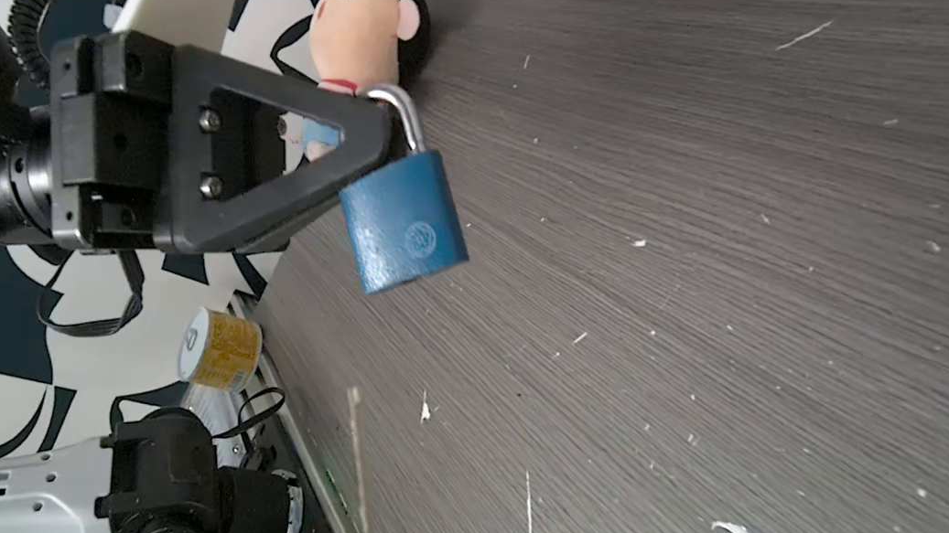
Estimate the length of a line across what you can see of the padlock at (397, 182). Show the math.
Actual size ~ 3.5 cm
Edges: (340, 198), (444, 169)
Size in pixels = sqrt((444 - 340)**2 + (198 - 169)**2) = 108 px
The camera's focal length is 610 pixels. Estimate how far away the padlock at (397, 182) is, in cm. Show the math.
Distance from the camera = focal length * actual size / size in pixels = 610 * 3.5 / 108 = 19.8 cm
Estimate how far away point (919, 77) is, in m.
0.249
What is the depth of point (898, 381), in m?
0.225
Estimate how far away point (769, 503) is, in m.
0.245
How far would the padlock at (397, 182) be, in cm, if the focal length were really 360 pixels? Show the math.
Distance from the camera = focal length * actual size / size in pixels = 360 * 3.5 / 108 = 11.7 cm
